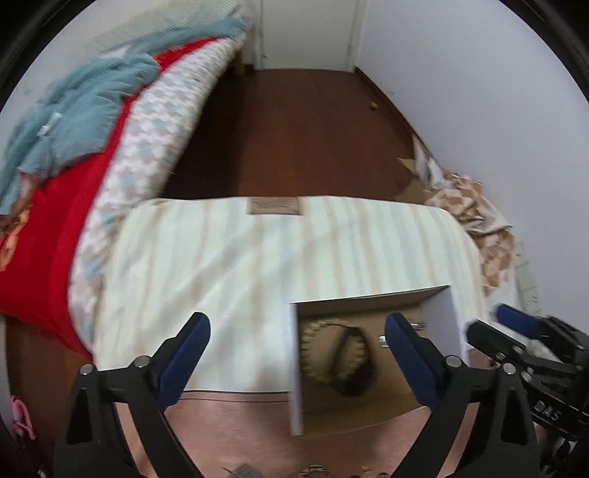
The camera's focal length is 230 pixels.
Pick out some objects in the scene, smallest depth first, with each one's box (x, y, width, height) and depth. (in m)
- silver metal object: [445, 355, 18, 13]; 0.063 m
- silver metal object: [133, 355, 18, 13]; 0.064 m
- open cardboard box: [289, 285, 179, 150]; 0.206 m
- black strap: [329, 325, 47, 72]; 0.214 m
- striped cloth: [94, 197, 393, 195]; 0.271 m

